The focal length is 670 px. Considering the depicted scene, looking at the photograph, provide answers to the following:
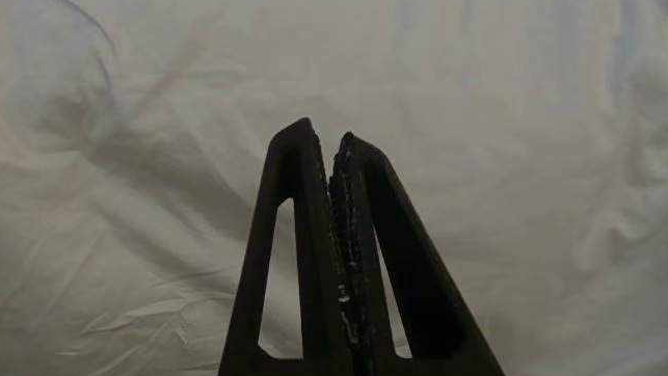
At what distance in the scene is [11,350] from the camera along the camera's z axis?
387mm

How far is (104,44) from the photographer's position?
36.6 centimetres

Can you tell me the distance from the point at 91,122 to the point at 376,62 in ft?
0.527

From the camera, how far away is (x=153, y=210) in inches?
14.80

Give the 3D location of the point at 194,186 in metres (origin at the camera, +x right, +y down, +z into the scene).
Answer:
(-0.077, -0.001, 0.363)

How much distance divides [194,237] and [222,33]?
0.116 m

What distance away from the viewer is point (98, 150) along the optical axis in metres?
0.369

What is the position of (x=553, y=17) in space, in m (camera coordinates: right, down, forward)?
(0.119, -0.093, 0.375)

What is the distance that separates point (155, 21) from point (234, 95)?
6.5 centimetres

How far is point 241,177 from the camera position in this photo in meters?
0.356

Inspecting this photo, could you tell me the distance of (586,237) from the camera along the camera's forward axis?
369mm

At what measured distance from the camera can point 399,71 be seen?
14.33 inches

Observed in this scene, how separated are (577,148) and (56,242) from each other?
0.289 meters

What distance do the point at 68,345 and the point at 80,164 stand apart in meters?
0.107

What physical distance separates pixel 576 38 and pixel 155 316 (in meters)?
0.281

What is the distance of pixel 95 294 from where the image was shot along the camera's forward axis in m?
0.378

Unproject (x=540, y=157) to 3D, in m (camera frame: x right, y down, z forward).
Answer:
(0.106, -0.016, 0.356)

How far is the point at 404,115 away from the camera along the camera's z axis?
357 mm
